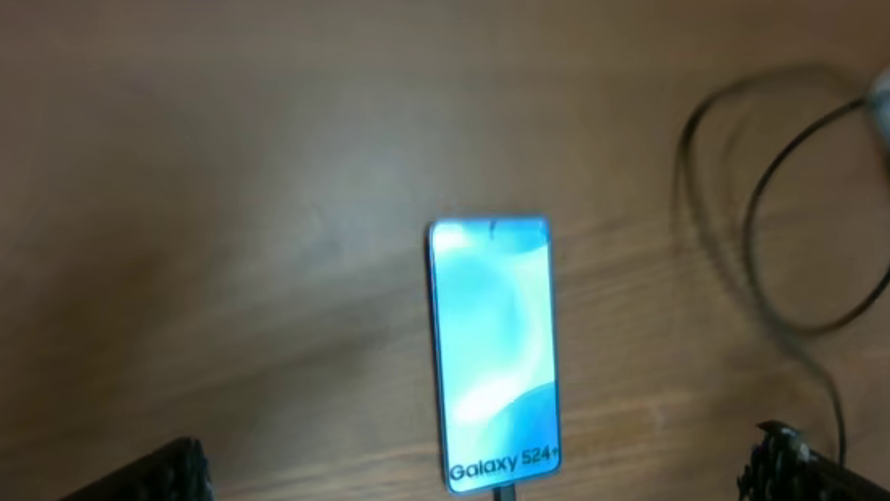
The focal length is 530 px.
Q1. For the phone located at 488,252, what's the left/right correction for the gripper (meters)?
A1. Right 0.015 meters

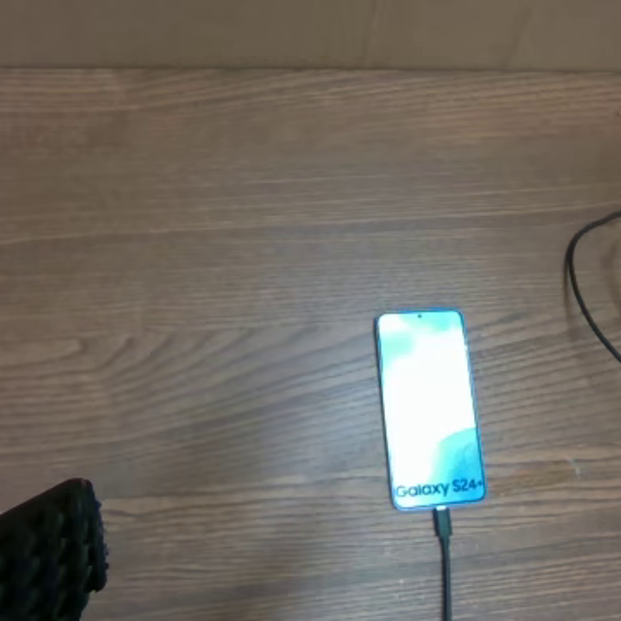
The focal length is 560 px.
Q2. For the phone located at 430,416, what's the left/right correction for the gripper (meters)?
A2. Right 0.047 meters

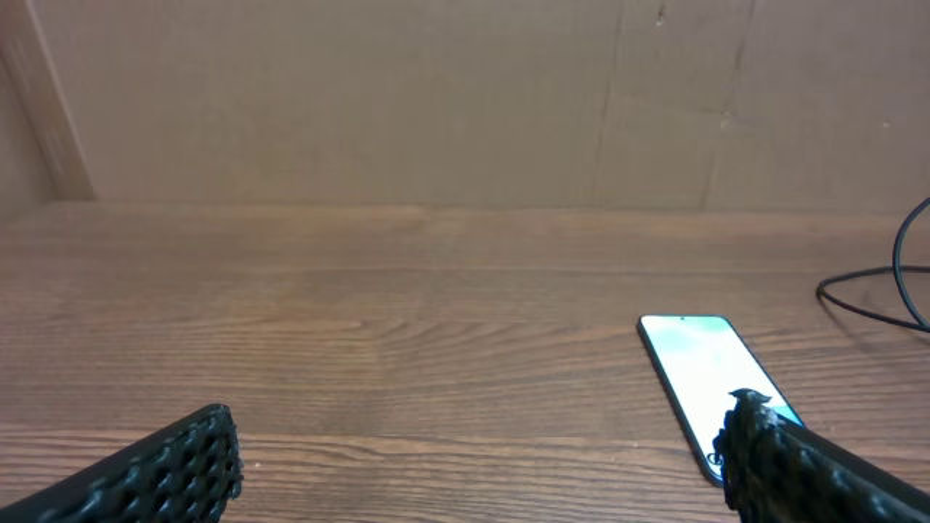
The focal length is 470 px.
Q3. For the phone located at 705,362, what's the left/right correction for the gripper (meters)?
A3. Right 0.179 meters

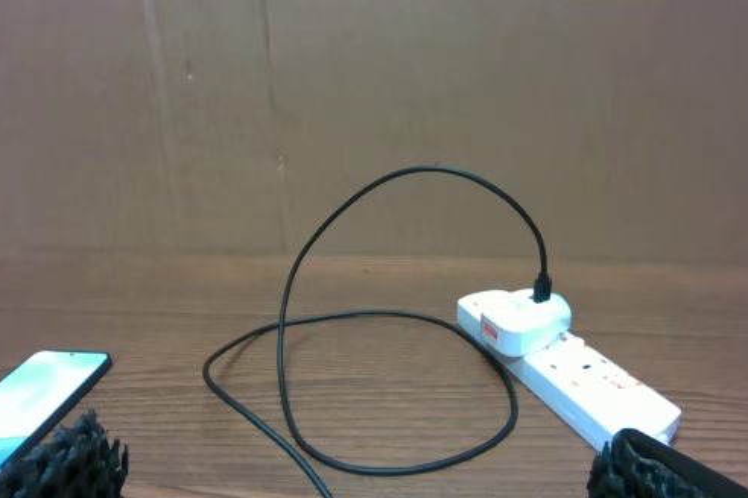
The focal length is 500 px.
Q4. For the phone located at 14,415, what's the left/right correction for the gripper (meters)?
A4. Left 0.269 meters

